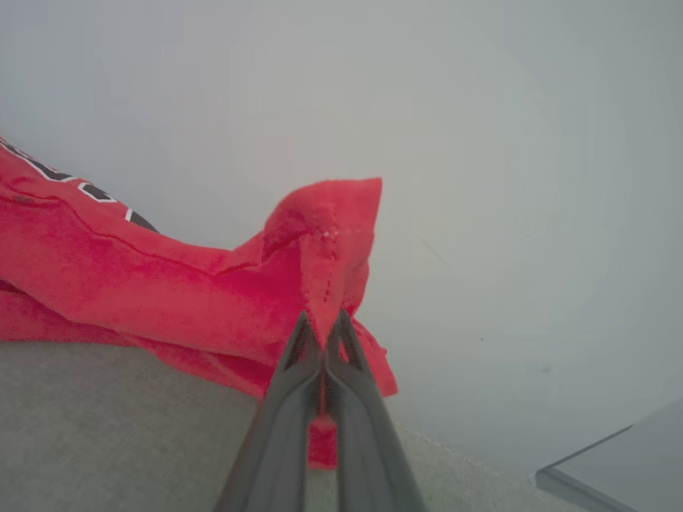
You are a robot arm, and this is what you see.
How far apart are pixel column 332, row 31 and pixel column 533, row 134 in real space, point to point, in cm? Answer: It comes to 15.8 centimeters.
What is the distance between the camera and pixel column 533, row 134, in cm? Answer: Roughly 25.5 centimeters from the viewpoint.
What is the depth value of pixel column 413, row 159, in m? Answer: The depth is 0.292 meters.
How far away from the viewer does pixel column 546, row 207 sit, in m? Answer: Roughly 0.279 meters.
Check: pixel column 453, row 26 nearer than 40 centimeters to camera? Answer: yes
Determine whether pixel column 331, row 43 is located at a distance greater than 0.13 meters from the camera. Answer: yes
